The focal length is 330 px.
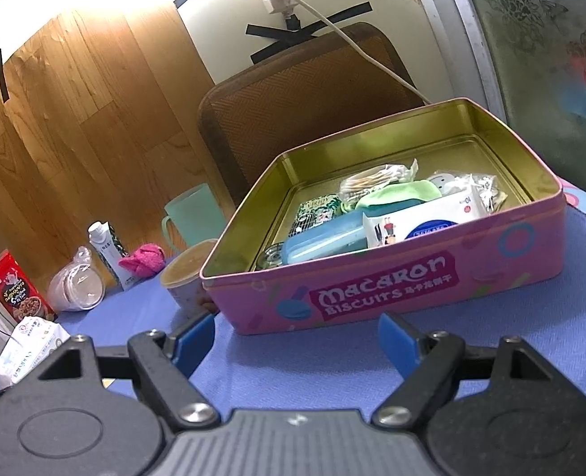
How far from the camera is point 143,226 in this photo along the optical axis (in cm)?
61.4

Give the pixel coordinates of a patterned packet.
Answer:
(314, 215)

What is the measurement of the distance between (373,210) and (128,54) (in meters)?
0.501

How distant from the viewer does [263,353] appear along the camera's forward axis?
25.9 cm

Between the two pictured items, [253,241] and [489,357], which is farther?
[253,241]

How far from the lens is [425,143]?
438 millimetres

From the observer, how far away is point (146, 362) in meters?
0.074

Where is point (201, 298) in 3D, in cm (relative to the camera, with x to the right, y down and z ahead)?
(-9.5, 6.3, 32.7)

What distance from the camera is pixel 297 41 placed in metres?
0.483

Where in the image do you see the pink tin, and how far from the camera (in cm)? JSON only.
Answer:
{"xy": [394, 291], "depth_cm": 21.4}

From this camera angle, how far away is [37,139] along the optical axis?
49.6cm

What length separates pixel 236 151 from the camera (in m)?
0.537

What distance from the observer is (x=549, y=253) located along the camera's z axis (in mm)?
169

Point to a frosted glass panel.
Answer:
(574, 40)

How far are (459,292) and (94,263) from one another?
66.5 cm

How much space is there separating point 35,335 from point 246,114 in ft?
1.689

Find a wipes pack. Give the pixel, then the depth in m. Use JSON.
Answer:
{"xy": [426, 220], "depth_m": 0.238}

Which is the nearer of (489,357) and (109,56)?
(489,357)

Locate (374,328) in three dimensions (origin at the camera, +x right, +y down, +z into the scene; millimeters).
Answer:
(61, 68, 233)

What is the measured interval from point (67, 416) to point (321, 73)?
21.58 inches

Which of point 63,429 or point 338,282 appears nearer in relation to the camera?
point 63,429

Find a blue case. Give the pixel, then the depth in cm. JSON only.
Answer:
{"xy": [327, 242], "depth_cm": 28.7}
